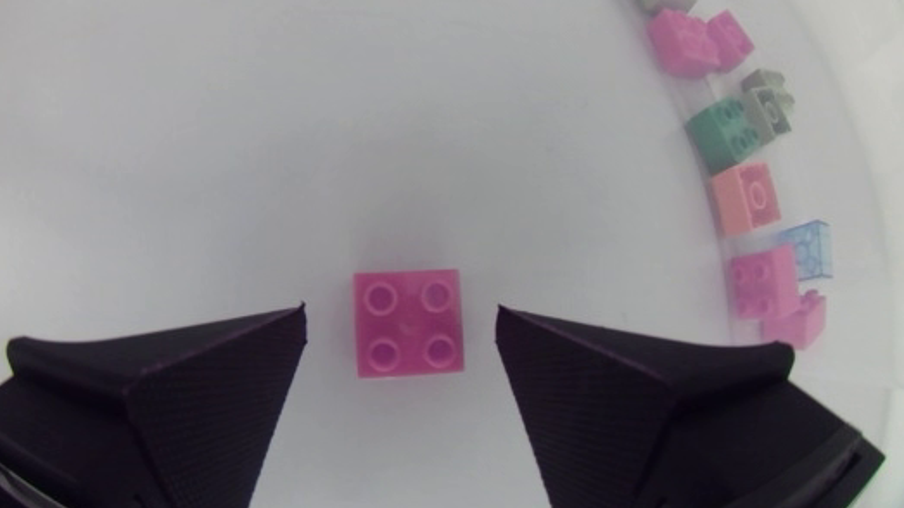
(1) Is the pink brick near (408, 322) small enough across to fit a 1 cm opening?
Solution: Nope
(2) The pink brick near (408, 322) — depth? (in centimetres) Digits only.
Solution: 11.0
